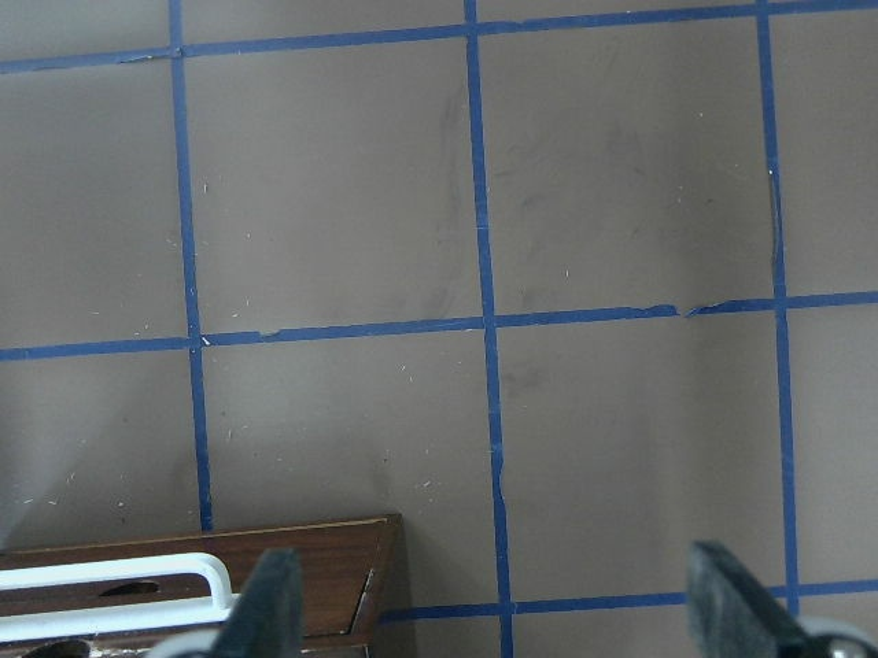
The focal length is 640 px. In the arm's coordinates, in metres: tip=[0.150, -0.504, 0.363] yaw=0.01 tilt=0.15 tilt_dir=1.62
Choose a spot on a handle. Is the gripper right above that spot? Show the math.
Handle: pixel (211, 609)
Going straight down, the gripper lands at: (464, 419)
Error right in the picture ≈ -0.155 m
Error up in the picture ≈ -0.094 m
Picture right, in the arm's axes = (cos(yaw), sin(yaw)) = (cos(0.01), sin(0.01)) = (1.000, 0.010)
Picture up, in the arm's axes = (-sin(yaw), cos(yaw)) = (-0.010, 1.000)
Move = error right · picture right + error up · picture up = -0.155 · (1.000, 0.010) + (-0.094) · (-0.010, 1.000) = (-0.154, -0.096) m
New position = tip + move = (0.150, -0.504) + (-0.154, -0.096) = (-0.004, -0.600) m
Length of the move = √((-0.154)² + (-0.096)²) = 0.181 m
Lined up (within 0.02 m)? 0.181 ≥ 0.02, so no
